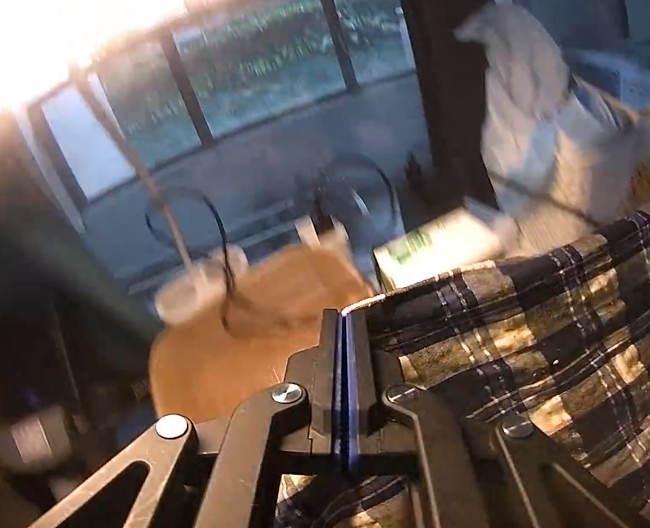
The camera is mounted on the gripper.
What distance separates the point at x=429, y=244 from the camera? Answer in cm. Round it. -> Somewhere near 20 cm.
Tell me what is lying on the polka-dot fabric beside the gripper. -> The fabric beside the gripper is plaid, not polka-dot.
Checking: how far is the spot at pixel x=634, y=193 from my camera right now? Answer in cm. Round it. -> Looks like 26 cm.
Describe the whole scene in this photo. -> A dark gripper with closed jaws points into a cluttered room, with dark plaid fabric on the right and a rounded brown surface on the left. Behind them are a white and green box, some white containers, dark looping cords and a pale bundled item. A row of windows with greenery outside runs along the back, with a bright glare in the upper left.
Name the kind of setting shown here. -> A cluttered indoor room with windows
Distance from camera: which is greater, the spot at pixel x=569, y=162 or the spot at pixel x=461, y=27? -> The spot at pixel x=461, y=27, I'd say.
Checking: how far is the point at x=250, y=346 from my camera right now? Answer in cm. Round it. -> I'd say 23 cm.
